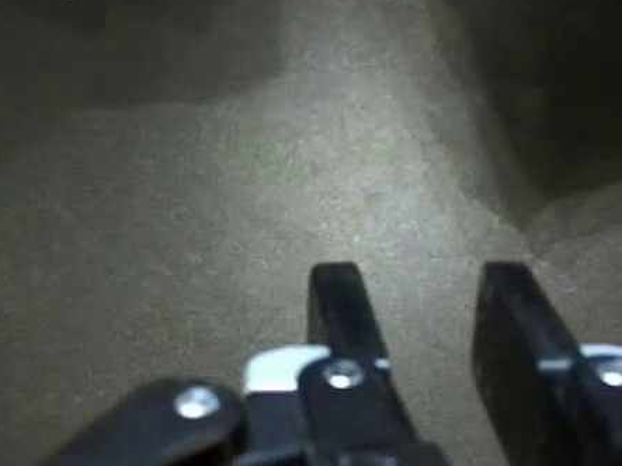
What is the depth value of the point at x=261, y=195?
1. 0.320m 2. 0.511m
1
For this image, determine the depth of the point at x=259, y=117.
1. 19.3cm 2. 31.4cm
2
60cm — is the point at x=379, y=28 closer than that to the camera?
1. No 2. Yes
2
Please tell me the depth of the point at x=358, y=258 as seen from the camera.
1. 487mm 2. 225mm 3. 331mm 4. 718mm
3
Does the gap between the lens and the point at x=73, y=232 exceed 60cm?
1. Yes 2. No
2
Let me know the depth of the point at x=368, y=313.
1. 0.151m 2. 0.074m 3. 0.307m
1
